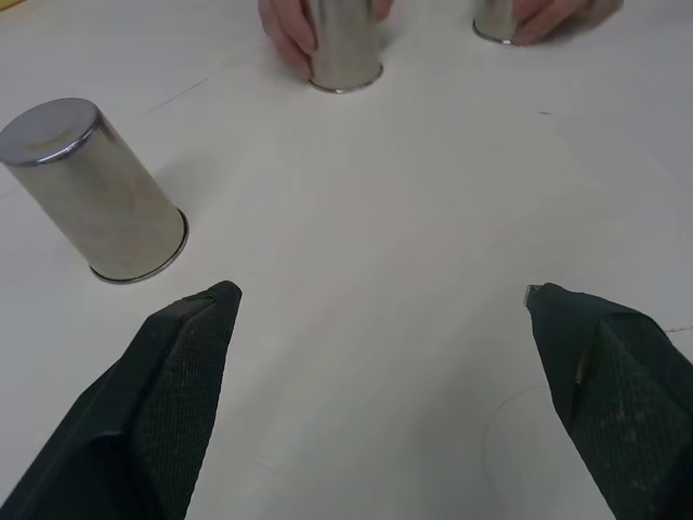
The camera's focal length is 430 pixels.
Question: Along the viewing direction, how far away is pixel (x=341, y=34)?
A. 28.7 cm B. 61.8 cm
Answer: A.

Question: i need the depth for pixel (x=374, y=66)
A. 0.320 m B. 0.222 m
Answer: A.

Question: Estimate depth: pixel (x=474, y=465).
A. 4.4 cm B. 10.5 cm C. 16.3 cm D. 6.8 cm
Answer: C.

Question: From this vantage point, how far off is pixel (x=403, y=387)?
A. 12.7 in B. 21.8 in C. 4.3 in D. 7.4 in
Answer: D.

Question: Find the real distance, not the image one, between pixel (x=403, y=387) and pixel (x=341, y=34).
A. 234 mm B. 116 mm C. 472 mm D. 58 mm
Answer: A.

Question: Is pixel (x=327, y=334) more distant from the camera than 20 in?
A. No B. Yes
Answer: A.

